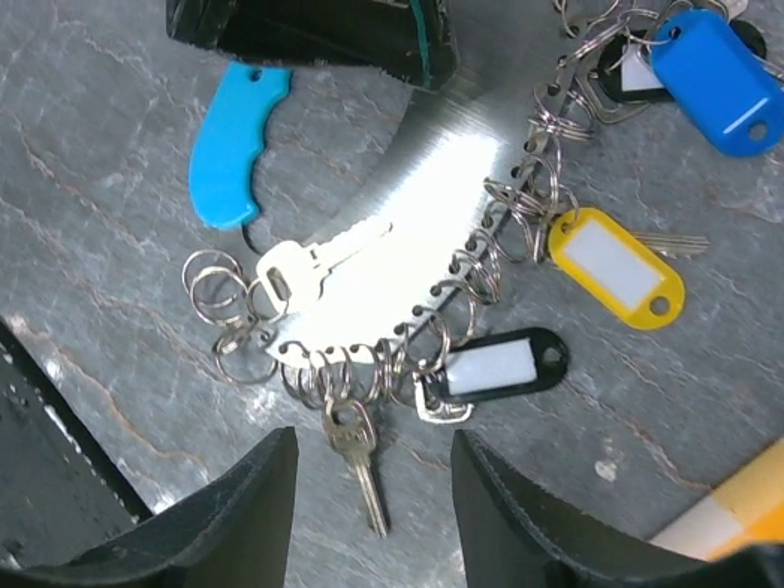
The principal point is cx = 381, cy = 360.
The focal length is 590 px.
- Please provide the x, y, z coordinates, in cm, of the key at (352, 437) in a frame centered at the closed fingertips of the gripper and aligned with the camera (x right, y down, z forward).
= (-0.9, 0.8, 7.0)
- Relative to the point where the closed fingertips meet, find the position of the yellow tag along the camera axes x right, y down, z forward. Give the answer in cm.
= (7.0, -5.8, 4.1)
